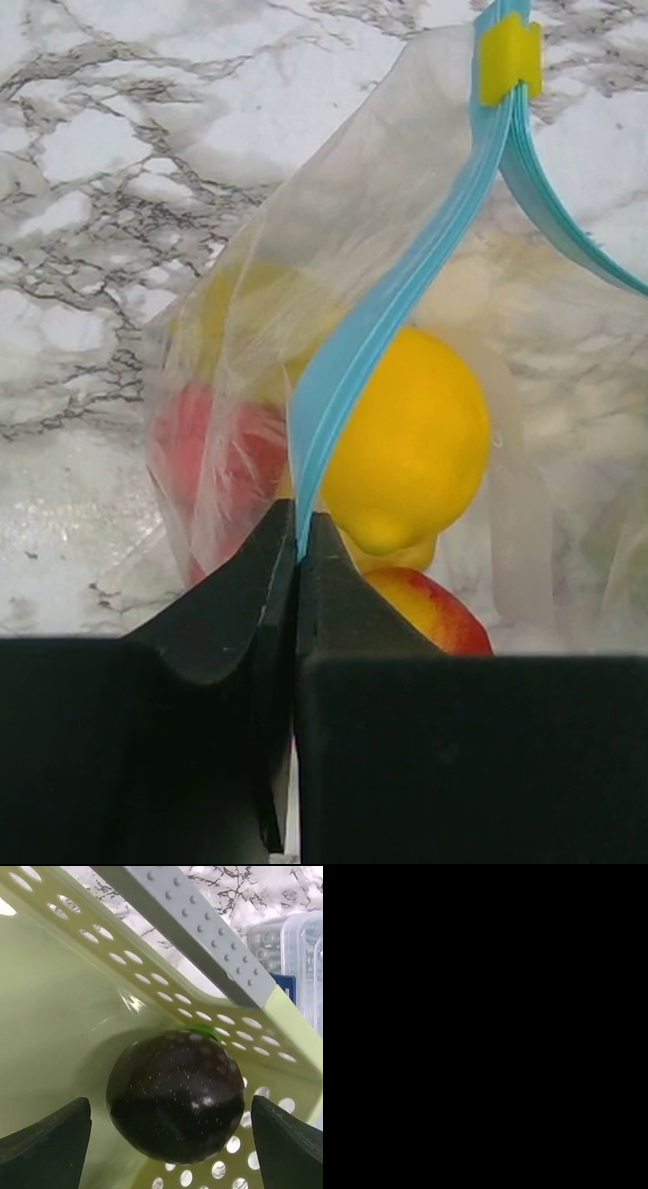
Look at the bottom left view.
The span of the dark plum at (175, 1095) from edge to edge is 6.3 cm.
The distance from the camera to the dark plum at (175, 1095) is 13.4 cm.
